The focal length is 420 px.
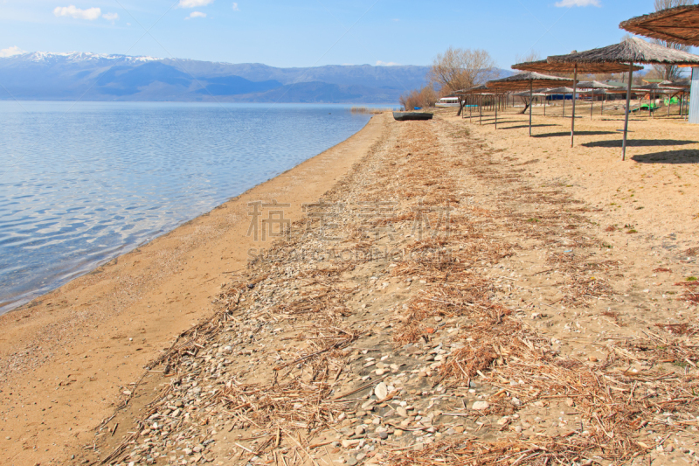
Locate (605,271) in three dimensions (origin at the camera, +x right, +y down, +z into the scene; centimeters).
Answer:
(319, 48, 529)

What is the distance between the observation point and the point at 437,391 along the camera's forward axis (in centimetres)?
339

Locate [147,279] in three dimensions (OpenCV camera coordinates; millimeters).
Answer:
(-3630, 831, 7598)

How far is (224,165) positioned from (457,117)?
3278 centimetres

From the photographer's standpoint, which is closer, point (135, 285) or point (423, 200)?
point (135, 285)

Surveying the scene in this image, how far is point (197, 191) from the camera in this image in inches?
647

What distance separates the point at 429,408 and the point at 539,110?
2035 inches

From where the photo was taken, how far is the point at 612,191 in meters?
9.18

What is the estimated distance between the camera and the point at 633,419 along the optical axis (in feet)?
9.28

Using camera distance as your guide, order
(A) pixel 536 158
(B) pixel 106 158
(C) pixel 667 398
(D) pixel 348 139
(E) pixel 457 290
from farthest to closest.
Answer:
(D) pixel 348 139, (B) pixel 106 158, (A) pixel 536 158, (E) pixel 457 290, (C) pixel 667 398

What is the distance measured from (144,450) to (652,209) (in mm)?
8476

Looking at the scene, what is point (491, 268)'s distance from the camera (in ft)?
19.0

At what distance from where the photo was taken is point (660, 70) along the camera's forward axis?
6131 cm

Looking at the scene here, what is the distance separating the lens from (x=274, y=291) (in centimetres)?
607

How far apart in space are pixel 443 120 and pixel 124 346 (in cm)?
4467

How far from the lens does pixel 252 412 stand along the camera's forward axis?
3461 mm

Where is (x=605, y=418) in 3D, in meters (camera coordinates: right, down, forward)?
(1.73, 1.26, 2.87)

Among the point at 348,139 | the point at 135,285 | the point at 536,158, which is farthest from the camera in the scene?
the point at 348,139

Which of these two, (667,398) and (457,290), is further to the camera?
(457,290)

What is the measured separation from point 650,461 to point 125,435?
373cm

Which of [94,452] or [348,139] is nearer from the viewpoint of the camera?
[94,452]

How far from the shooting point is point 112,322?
234 inches

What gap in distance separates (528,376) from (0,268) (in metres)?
10.0
